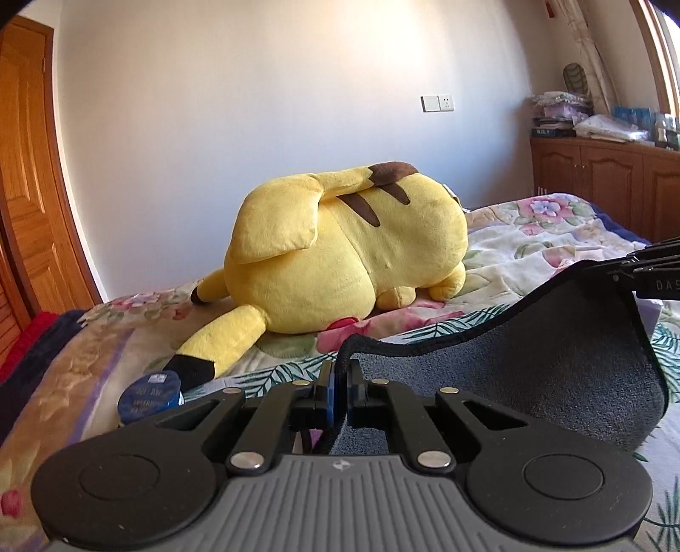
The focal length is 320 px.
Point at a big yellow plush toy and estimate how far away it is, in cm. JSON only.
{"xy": [349, 263], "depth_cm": 43.3}
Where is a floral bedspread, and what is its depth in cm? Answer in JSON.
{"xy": [531, 238], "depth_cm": 63.0}
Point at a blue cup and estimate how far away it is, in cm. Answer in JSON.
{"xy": [149, 397], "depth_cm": 23.1}
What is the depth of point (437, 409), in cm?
8.8
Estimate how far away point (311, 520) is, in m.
0.04
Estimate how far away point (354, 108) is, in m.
1.27
